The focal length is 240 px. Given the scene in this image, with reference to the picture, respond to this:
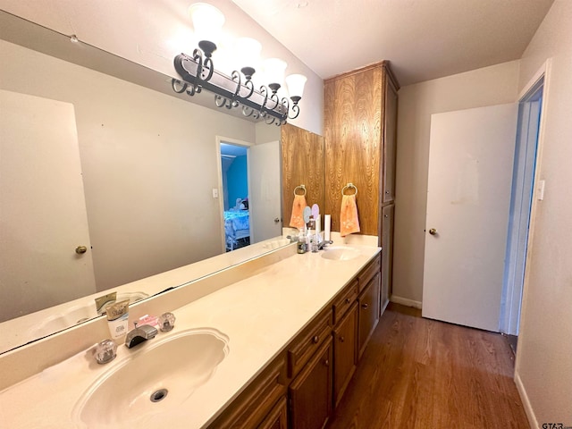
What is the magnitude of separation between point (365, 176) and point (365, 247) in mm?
653

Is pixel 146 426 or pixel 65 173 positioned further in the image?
pixel 65 173

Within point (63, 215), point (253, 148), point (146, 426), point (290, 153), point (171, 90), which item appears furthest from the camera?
point (290, 153)

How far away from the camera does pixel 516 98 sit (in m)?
2.08

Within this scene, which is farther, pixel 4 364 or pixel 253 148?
pixel 253 148

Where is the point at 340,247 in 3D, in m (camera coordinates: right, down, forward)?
(0.50, 0.30, 2.18)

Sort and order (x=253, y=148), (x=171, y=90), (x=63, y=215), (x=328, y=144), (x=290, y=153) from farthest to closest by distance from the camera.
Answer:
(x=328, y=144), (x=290, y=153), (x=253, y=148), (x=171, y=90), (x=63, y=215)

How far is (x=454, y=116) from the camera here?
2170 mm

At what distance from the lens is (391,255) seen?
2676mm

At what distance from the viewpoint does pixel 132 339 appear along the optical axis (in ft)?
2.70

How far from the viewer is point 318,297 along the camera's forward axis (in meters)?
1.18

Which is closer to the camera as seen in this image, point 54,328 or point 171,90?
point 54,328

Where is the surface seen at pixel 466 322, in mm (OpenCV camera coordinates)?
(1744, 1038, 2277)

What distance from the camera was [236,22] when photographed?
4.49ft

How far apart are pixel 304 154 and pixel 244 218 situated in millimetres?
934

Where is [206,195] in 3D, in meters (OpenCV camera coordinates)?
(-0.43, -0.10, 1.26)

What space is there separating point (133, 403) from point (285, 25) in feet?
6.75

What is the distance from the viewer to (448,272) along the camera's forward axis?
2311mm

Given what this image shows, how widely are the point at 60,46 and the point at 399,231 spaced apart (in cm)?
291

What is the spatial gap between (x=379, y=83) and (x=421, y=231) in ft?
5.18

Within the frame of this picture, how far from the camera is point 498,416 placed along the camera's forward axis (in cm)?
140

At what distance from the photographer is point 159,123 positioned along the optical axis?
106cm

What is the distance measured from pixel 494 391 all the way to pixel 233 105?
249 cm
